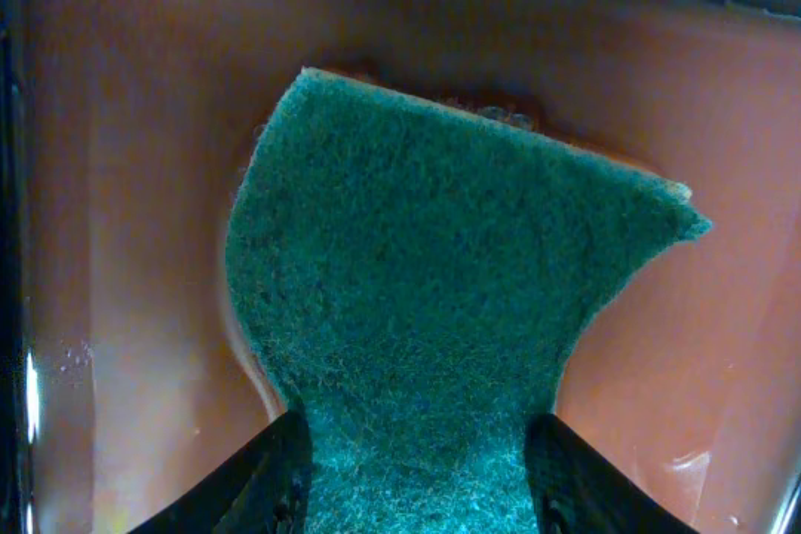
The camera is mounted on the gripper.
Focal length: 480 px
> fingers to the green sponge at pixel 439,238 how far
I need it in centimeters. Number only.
4.3
